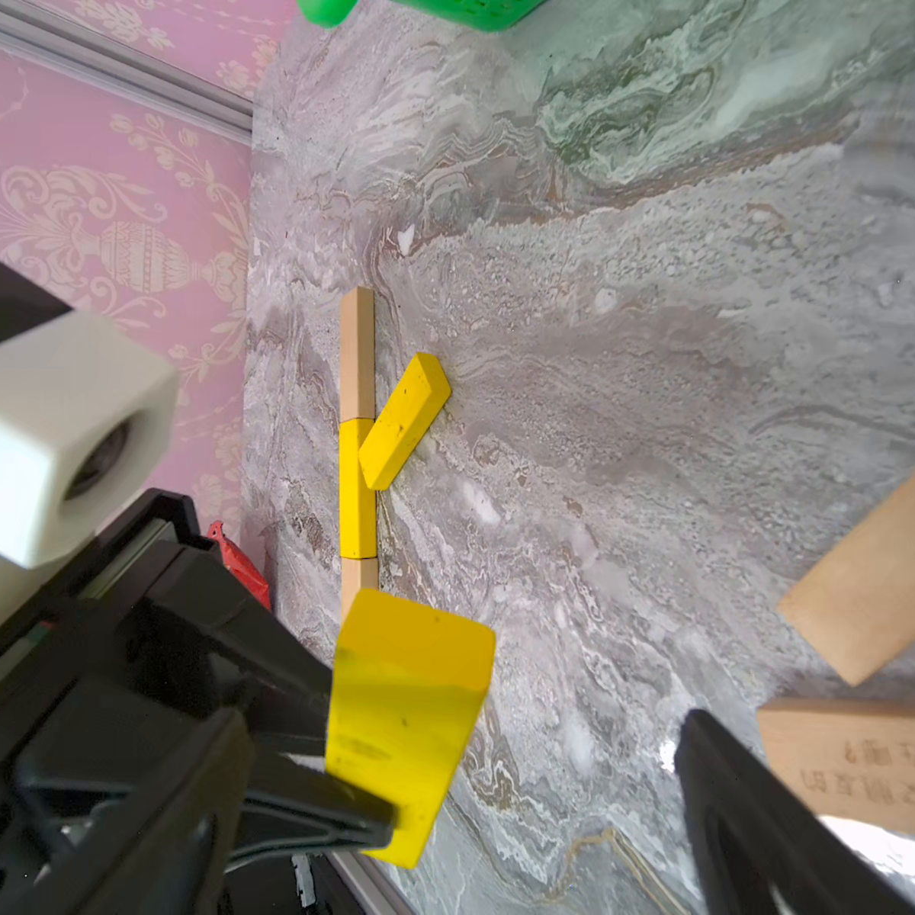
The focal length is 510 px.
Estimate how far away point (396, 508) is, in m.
0.339
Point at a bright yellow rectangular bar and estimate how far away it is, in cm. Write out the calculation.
Position in the image: (416, 656)
Edges: (329, 708), (463, 752)
Apparent size = sqrt((463 - 329)^2 + (752 - 708)^2) = 141 px
True size ≈ 2.9 cm
Depth = focal length * true size / apparent size = 510 * 2.9 / 141 = 10.5 cm
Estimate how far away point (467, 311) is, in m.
0.288
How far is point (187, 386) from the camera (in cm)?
66.5
